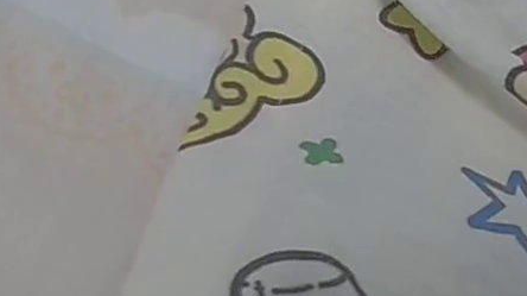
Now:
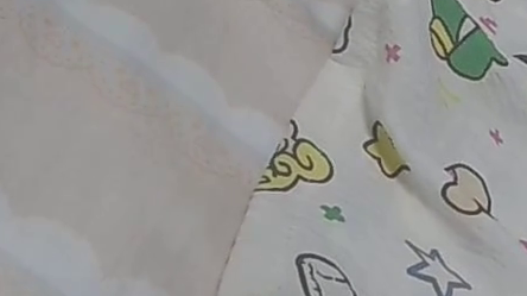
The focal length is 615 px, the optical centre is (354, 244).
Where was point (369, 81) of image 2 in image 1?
out of view
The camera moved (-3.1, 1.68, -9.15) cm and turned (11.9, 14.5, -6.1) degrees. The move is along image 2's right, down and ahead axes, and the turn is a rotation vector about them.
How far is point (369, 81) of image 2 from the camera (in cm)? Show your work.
Same point in image 1: out of view, so can't triangulate
Depth by eye ≈ 22.7 cm
